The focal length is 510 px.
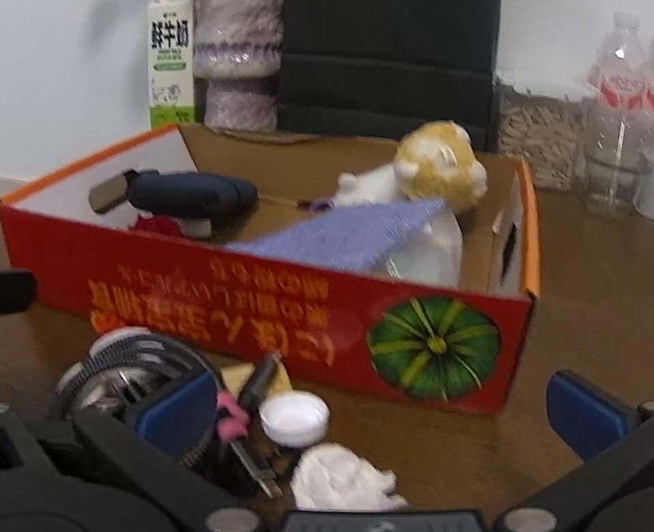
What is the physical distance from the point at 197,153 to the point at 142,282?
9.97 inches

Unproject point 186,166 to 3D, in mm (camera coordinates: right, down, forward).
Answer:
(-139, -96, 478)

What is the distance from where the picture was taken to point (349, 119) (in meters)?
0.587

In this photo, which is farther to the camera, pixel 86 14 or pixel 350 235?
pixel 86 14

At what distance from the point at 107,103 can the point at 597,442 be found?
3.145 feet

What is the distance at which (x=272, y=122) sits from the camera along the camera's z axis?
672 millimetres

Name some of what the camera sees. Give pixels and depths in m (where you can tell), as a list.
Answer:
- white cap (296,417): 0.222 m
- coiled braided cable (131,359)
- crumpled white tissue (345,477): 0.178 m

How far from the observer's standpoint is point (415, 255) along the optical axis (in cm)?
26.2

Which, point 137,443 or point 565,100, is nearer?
point 137,443

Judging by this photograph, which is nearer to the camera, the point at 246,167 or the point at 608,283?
the point at 608,283

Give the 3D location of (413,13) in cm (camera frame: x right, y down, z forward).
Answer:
(9.1, -28.0, 50.9)

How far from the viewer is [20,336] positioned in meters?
0.282

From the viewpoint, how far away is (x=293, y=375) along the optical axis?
0.257 meters

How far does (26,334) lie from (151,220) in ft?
0.389

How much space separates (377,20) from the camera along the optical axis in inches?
20.78

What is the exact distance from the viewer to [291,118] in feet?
2.013

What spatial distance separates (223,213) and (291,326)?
0.160m

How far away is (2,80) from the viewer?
94.5cm
